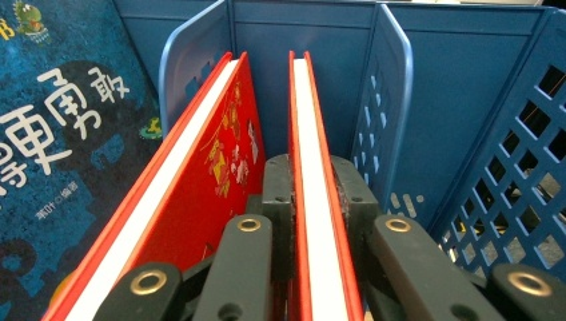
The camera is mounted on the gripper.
Looking through the camera, point column 409, row 201 is about 24 cm away.
The actual distance between point column 34, row 19 and point column 434, row 151 is close to 23 cm.
Point column 22, row 242 sits 12 cm from the camera.
